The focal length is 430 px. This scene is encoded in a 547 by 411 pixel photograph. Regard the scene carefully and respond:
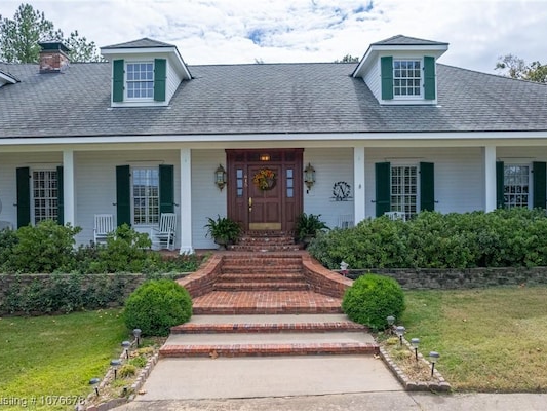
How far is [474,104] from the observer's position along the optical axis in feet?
38.2

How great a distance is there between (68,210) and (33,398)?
6763mm

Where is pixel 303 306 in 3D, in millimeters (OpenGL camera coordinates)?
(471, -1603, -6908)

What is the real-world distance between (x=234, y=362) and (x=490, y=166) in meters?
8.13

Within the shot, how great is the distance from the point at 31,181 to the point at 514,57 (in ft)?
89.4

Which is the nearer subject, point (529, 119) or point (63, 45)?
point (529, 119)

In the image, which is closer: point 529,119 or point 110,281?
point 110,281

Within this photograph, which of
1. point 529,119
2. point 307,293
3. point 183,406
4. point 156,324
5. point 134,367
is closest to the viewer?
point 183,406

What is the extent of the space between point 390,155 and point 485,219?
3.39 m

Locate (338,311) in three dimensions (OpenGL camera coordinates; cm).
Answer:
(101, -166, -681)

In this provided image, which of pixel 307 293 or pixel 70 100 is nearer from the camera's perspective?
pixel 307 293

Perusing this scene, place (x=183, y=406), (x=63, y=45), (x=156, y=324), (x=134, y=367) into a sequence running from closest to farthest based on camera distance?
(x=183, y=406)
(x=134, y=367)
(x=156, y=324)
(x=63, y=45)

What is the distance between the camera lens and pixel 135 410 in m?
4.04

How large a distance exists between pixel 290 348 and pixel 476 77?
467 inches

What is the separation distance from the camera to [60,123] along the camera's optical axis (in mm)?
10696

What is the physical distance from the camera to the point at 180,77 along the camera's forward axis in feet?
44.0

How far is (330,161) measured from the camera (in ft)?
38.6

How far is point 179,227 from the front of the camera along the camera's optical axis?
11.5 meters

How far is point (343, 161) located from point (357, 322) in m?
6.26

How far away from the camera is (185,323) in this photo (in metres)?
6.31

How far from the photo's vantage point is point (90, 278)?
8306 mm

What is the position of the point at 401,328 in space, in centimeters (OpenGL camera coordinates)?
(161, -154, -550)

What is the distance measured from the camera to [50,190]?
1185 centimetres
